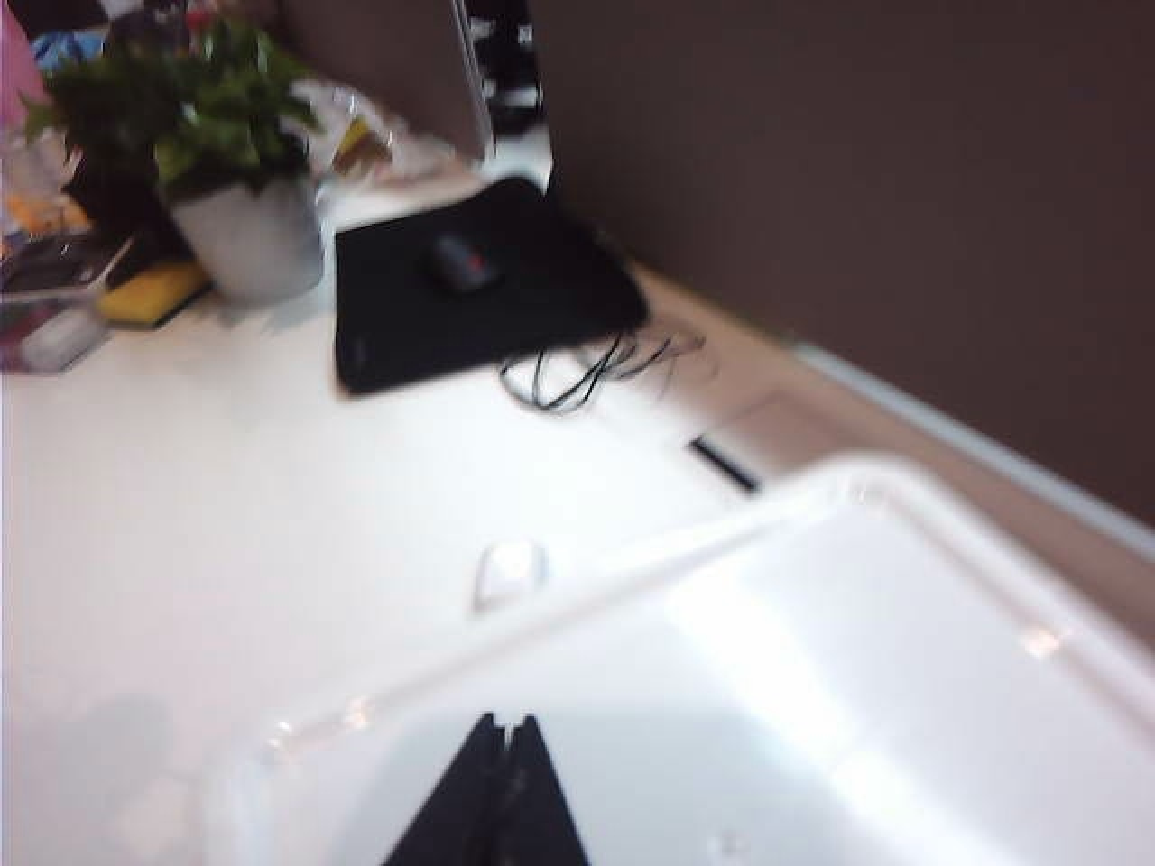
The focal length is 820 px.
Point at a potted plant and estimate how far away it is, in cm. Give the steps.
Pixel: (206, 121)
Opposite edges: (164, 201), (284, 53)
Size in pixels = √((284 − 164)² + (201 − 53)²) = 191 px
Real size ≈ 18.5 cm
Depth = focal length × real size / size in pixels = 820 × 18.5 / 191 = 79.4 cm
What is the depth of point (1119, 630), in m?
0.439
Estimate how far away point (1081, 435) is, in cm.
47.7
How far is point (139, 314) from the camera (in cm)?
89.4
